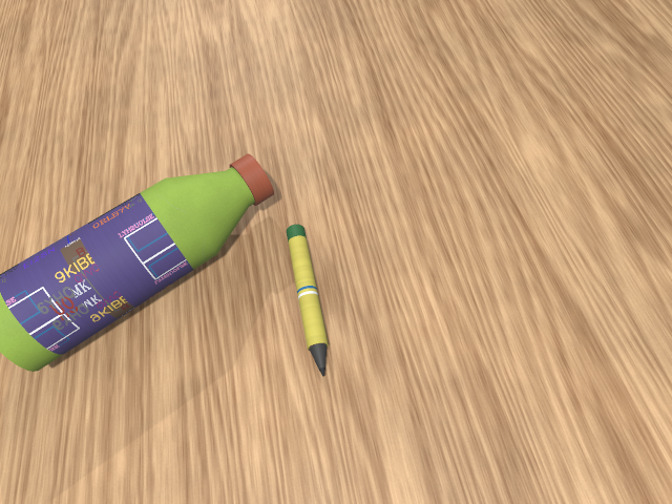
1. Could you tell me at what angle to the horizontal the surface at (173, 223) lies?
36°.
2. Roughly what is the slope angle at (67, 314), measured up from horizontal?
60°.
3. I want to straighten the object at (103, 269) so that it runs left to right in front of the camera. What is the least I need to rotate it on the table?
37°.
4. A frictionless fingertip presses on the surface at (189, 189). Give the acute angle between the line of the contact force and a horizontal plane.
66°.
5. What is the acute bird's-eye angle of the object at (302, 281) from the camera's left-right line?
78°.
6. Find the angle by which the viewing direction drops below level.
59°.
